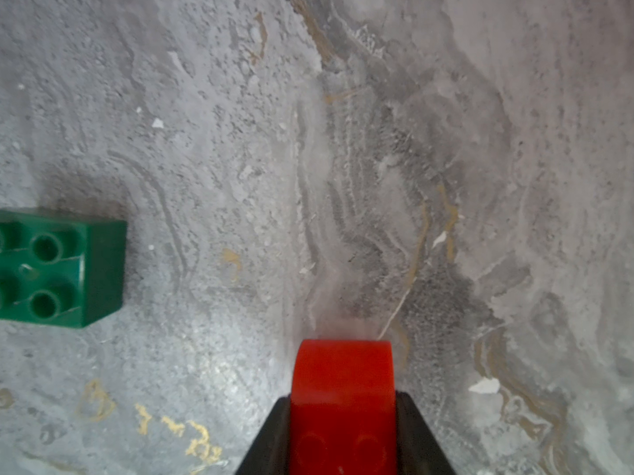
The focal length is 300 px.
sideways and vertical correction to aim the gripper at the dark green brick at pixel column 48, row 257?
3.5 in to the left, 1.7 in up.
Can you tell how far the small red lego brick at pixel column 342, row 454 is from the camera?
3.0 in.
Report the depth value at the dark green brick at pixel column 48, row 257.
3.5 in.
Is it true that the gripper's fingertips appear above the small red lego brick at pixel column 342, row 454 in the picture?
Yes.
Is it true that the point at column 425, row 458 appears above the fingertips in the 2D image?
No.
